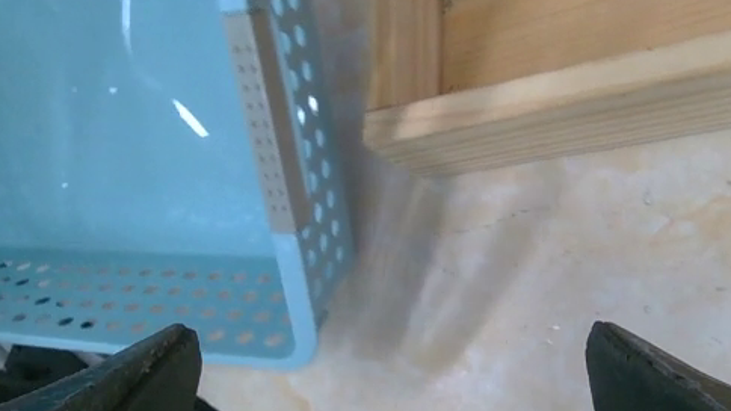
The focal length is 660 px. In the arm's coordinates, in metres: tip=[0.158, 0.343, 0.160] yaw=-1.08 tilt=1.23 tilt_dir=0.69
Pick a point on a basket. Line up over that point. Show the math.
Basket: at (47, 50)
Spot straight below the gripper: (575, 391)
Offset right in the picture ≈ -0.234 m
Offset up in the picture ≈ 0.177 m
Picture right, in the arm's axes = (cos(yaw), sin(yaw)) = (cos(-1.08), sin(-1.08)) = (0.471, -0.882)
Picture up, in the arm's axes = (-sin(yaw), cos(yaw)) = (0.882, 0.471)
Move = offset right · picture right + offset up · picture up = -0.234 · (0.471, -0.882) + 0.177 · (0.882, 0.471) = (0.046, 0.290) m
Target = tip + move = (0.158, 0.343) + (0.046, 0.290) = (0.204, 0.633) m
Length of the move = √(0.046² + 0.290²) = 0.294 m
Lined up to begin with (within 0.02 m)? 0.294 ≥ 0.02, so no
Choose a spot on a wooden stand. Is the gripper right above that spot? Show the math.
Wooden stand: at (678, 8)
Spot straight below the gripper: (575, 391)
Offset right in the picture ≈ 0.062 m
Offset up in the picture ≈ 0.156 m
Picture right, in the arm's axes = (cos(yaw), sin(yaw)) = (cos(-1.08), sin(-1.08)) = (0.471, -0.882)
Picture up, in the arm's axes = (-sin(yaw), cos(yaw)) = (0.882, 0.471)
Move = offset right · picture right + offset up · picture up = 0.062 · (0.471, -0.882) + 0.156 · (0.882, 0.471) = (0.167, 0.019) m
Target = tip + move = (0.158, 0.343) + (0.167, 0.019) = (0.325, 0.362) m
Length of the move = √(0.167² + 0.019²) = 0.168 m
Lined up (within 0.02 m)? 0.168 ≥ 0.02, so no
